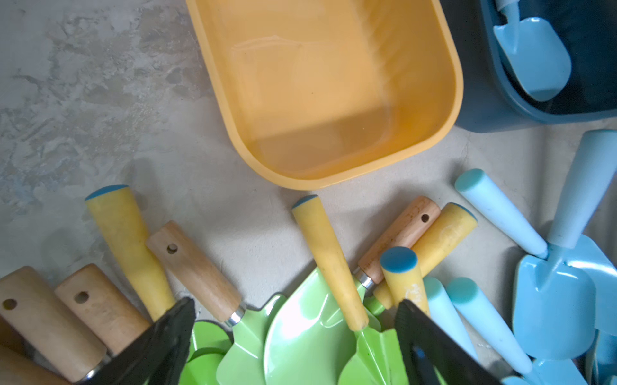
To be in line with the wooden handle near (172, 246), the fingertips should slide 9.4 centimetres to the left.
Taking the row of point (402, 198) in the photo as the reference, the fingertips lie below it.
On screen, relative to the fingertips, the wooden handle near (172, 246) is higher.
